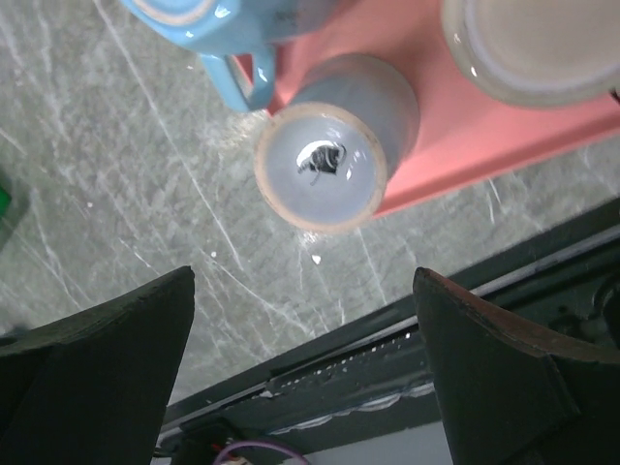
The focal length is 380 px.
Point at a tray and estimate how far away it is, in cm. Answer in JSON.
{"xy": [477, 138], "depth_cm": 24.3}
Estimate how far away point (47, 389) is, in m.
0.069
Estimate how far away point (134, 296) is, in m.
0.108
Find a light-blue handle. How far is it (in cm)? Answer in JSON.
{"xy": [218, 67], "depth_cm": 18.4}
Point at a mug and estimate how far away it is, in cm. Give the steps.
Position in the image: (330, 150)
Endpoints: (283, 108), (392, 176)
Span in the image = √((392 − 283)² + (176 − 108)²) = 128 px
Actual span ≈ 5.8 cm
Depth = focal length × actual span / span in the image = 380 × 5.8 / 128 = 17.2 cm
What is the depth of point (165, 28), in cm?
15.2
